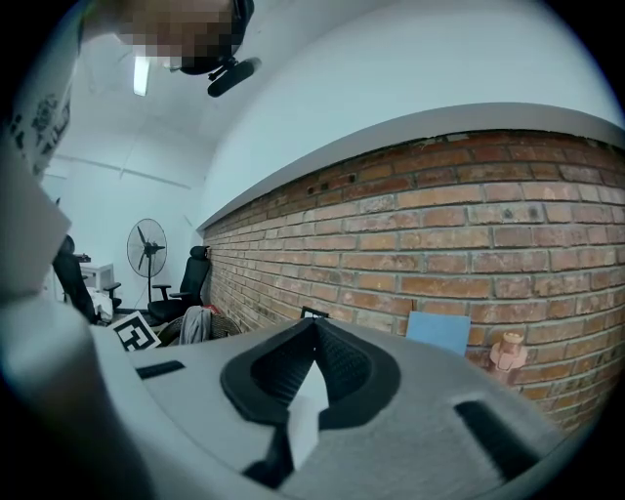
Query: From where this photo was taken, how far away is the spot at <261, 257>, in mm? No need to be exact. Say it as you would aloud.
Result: Seven hundred ninety-three millimetres
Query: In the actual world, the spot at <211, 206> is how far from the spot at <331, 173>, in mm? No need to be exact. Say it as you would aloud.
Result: One thousand three hundred fifty-four millimetres
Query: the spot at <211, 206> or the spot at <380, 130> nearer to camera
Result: The spot at <380, 130>
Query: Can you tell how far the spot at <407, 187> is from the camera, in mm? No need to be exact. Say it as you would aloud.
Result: Three hundred sixty-nine millimetres
